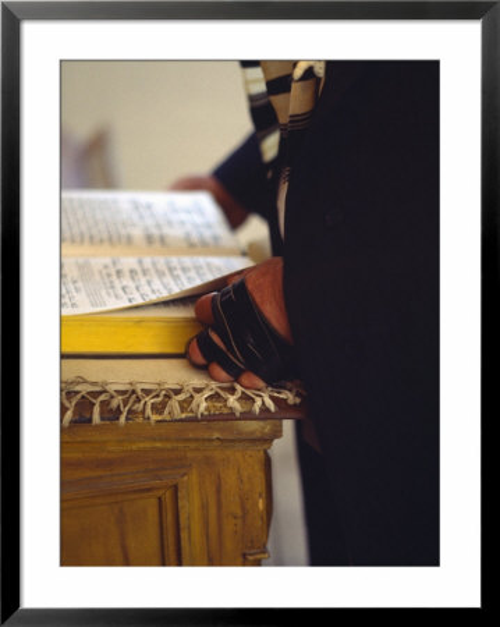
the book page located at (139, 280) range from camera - 134.5 cm.
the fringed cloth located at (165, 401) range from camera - 120.1 cm.
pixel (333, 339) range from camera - 120.7 cm.
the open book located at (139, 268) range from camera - 139.8 cm.
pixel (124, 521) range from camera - 124.0 cm.
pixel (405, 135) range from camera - 120.7 cm.
